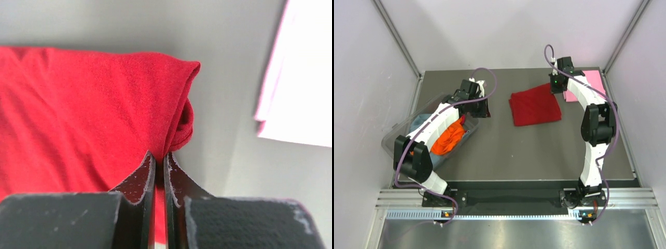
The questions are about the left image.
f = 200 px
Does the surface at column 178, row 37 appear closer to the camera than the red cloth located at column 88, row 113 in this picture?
no

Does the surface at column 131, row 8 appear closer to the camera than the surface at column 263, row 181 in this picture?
yes

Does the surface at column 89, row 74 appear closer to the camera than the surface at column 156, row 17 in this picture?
yes

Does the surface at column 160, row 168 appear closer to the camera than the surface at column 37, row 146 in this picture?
yes

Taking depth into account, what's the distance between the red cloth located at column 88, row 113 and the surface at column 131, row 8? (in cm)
11.7 cm

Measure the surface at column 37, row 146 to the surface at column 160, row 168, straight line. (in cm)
17.8 cm

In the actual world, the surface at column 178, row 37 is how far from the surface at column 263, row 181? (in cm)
19.0 cm

